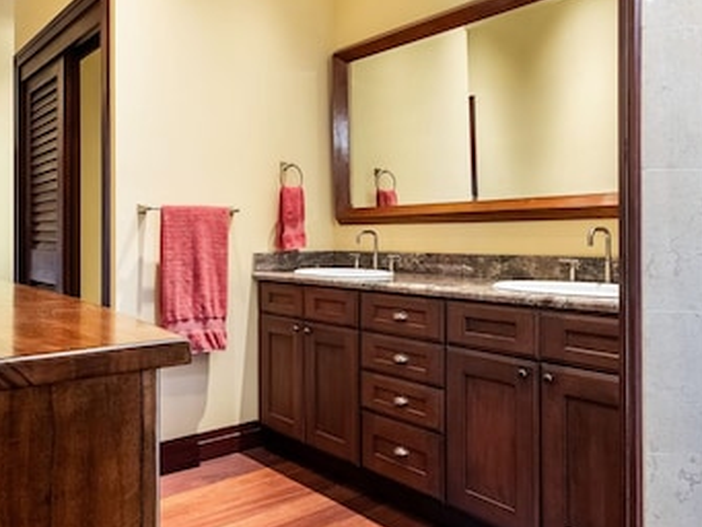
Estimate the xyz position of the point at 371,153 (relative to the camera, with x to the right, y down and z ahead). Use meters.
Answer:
(0.11, -0.59, 3.27)

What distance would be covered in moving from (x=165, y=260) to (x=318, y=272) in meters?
0.71

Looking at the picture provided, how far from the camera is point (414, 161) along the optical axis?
3.05 m

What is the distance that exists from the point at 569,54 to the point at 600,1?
214 millimetres

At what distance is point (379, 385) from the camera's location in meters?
2.44

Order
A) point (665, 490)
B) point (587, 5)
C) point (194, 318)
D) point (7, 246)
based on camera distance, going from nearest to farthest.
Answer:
point (665, 490) < point (587, 5) < point (194, 318) < point (7, 246)

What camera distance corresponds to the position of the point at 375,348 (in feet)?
8.03

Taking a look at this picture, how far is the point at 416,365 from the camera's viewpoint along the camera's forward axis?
229 centimetres

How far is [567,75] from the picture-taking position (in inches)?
96.6

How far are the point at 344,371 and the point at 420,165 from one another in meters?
1.09

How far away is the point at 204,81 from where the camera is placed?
2893 millimetres

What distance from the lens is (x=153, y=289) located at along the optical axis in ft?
9.03

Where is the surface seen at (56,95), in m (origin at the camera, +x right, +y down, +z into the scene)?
(-1.72, -0.98, 3.49)

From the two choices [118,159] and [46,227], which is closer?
[118,159]

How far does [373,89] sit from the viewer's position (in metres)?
3.26

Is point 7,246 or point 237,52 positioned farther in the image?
point 7,246

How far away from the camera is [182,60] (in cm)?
281

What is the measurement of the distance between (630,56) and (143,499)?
124cm

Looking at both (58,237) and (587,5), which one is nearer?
(587,5)

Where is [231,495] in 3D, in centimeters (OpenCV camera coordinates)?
(-50, 95, 254)

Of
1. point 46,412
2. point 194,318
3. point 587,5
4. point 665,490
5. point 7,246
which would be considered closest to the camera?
point 46,412

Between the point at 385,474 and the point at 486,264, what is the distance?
97cm

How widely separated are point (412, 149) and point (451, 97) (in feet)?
1.07
